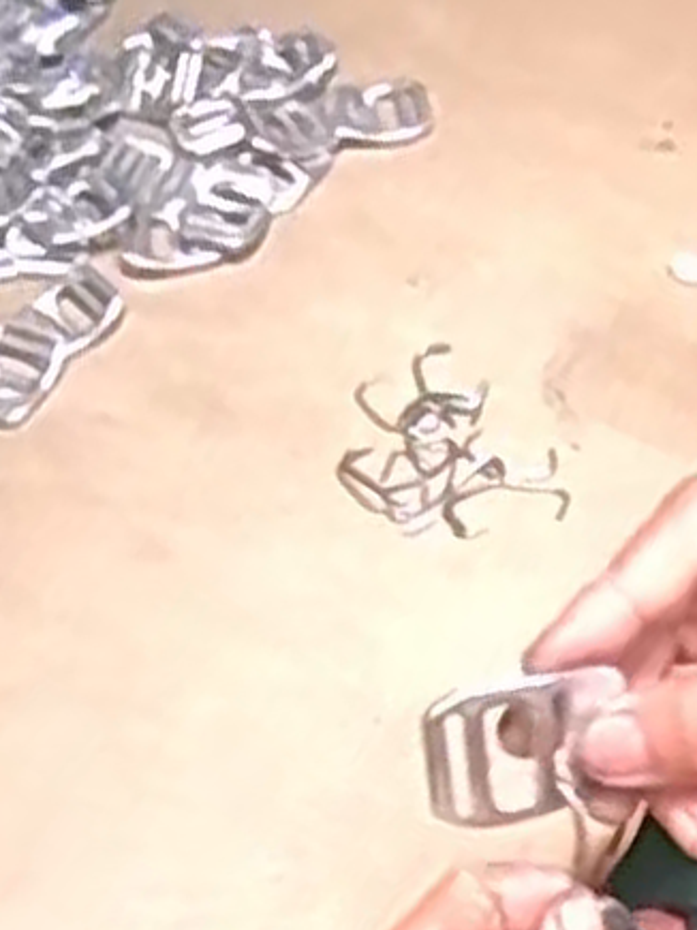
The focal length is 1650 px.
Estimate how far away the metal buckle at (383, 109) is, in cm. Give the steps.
Endpoints: (334, 114), (434, 114)
Real size ≈ 3.7 cm
Size in the image = 434 − 334 = 100 px
Distance = focal length × real size ÷ size in the image = 1650 × 3.7 ÷ 100 = 61.0 cm
